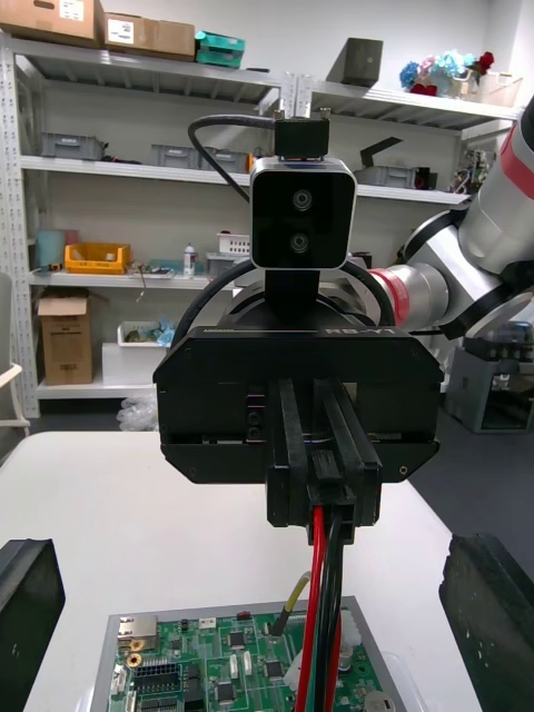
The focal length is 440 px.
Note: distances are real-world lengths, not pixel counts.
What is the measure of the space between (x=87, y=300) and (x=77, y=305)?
86 mm

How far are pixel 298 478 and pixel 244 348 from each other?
0.220ft

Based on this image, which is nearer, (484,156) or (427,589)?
(427,589)

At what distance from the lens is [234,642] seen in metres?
0.303

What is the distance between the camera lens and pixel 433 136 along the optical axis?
2.937 m

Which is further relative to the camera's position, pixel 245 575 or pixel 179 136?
pixel 179 136

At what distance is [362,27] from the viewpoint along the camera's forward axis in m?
2.611

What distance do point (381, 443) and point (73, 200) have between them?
116.98 inches

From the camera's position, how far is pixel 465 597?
3.80 inches

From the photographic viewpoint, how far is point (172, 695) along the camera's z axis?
0.269 metres

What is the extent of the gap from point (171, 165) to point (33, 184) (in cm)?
84.2

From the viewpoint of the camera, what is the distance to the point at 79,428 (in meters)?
2.448

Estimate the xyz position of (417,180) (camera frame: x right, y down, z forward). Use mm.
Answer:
(988, -1114, 2777)

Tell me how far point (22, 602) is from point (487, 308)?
39.1 centimetres

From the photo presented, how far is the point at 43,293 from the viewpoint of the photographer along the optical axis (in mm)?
2571

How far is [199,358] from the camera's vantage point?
17.2 centimetres

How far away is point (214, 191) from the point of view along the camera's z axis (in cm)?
281.8

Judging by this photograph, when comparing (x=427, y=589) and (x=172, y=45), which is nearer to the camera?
(x=427, y=589)

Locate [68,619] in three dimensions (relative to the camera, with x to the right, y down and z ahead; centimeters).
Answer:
(-21.8, 29.7, 48.3)

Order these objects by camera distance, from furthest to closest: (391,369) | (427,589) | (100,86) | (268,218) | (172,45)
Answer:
(100,86)
(172,45)
(427,589)
(268,218)
(391,369)

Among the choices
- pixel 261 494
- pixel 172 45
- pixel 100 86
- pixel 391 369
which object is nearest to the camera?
pixel 391 369

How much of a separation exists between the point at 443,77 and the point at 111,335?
8.447ft

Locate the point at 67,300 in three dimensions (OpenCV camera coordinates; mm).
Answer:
(-1132, -310, 2513)
